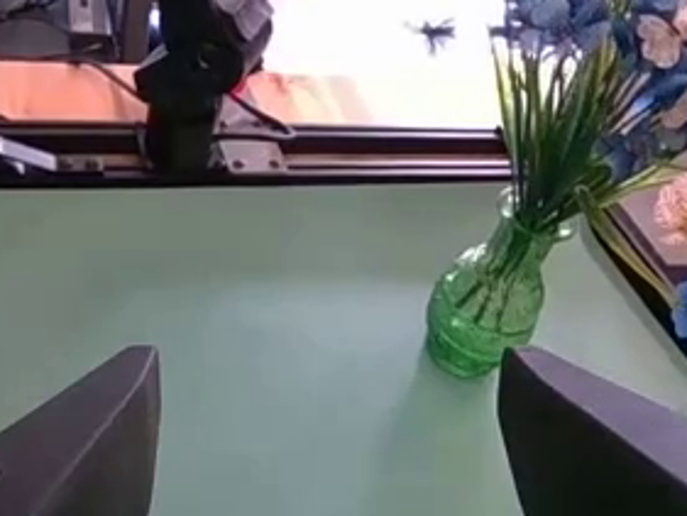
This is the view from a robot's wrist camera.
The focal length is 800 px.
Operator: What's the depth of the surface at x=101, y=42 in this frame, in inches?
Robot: 69.7 inches
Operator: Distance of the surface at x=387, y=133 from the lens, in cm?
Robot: 73.8 centimeters
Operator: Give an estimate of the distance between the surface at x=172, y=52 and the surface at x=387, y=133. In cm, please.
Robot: 24.8 centimeters
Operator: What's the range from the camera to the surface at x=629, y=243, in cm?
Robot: 70.6 centimeters
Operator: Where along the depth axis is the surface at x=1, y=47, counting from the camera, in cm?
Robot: 194.2 centimeters
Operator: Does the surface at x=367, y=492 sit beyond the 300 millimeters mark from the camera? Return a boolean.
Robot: True
